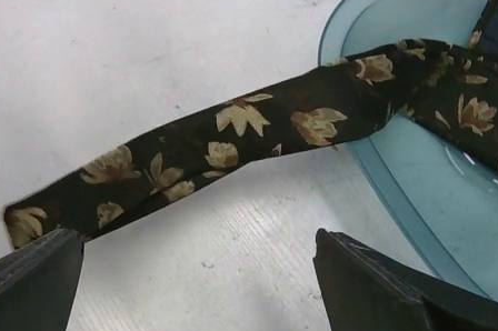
Question: Suppose the image is mirrored across its vertical midline. Is the fabric @ (488, 102) then left or right of centre? Format: JSON
Answer: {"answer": "left"}

Question: After spinning the image a full circle, would the teal bin @ (484, 236) lie left or right of centre? Format: JSON
Answer: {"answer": "right"}

